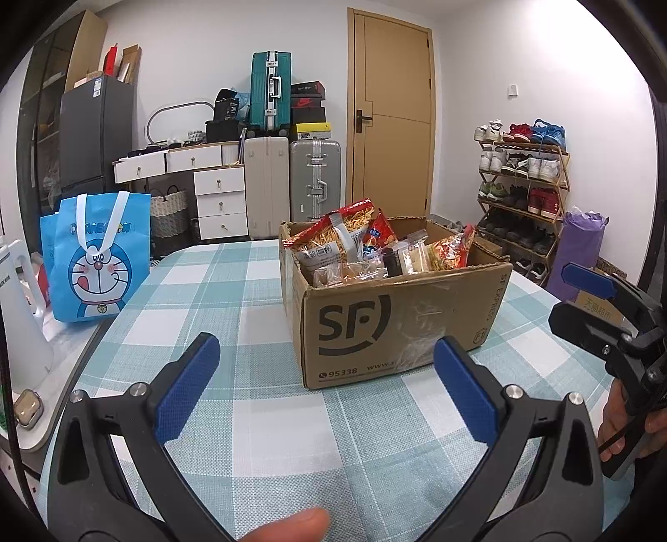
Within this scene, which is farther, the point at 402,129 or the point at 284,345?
the point at 402,129

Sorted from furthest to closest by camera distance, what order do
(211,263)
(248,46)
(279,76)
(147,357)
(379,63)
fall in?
(379,63) > (248,46) > (279,76) > (211,263) > (147,357)

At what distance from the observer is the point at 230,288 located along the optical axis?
14.19 inches

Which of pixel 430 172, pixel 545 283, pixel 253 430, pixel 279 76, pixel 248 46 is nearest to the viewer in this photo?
pixel 253 430

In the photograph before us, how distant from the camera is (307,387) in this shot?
0.197m

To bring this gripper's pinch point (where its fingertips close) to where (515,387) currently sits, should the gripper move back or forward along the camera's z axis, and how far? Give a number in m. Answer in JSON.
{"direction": "back", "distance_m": 0.068}

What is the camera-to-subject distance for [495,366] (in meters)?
0.209

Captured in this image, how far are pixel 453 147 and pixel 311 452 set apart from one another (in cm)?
264.7

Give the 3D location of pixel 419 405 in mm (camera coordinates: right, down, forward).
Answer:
(78, 122, 180)

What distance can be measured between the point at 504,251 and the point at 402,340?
1.738 m

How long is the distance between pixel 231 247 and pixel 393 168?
2.173m

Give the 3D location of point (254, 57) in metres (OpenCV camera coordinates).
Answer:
(-0.485, -1.383, 1.297)

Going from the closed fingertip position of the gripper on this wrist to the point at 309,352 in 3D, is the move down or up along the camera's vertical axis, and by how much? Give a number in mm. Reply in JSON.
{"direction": "down", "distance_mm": 32}

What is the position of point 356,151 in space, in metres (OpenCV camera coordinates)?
(0.274, -0.988, 2.176)

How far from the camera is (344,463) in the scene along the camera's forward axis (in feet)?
0.446

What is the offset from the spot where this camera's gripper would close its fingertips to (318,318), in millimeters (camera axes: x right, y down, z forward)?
(-5, 3, 35)

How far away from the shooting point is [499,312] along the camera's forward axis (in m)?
0.297

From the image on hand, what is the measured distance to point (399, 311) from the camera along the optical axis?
0.585 ft

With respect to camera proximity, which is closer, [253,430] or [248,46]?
[253,430]

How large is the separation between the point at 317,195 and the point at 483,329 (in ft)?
5.255

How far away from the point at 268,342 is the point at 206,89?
224.2cm

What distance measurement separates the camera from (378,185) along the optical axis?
2.357 meters

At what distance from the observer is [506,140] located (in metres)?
1.221

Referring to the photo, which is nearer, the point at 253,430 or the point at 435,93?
the point at 253,430

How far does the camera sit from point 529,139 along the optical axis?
1.055 m

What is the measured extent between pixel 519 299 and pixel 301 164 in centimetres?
155.7

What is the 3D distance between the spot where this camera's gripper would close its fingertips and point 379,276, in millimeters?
68
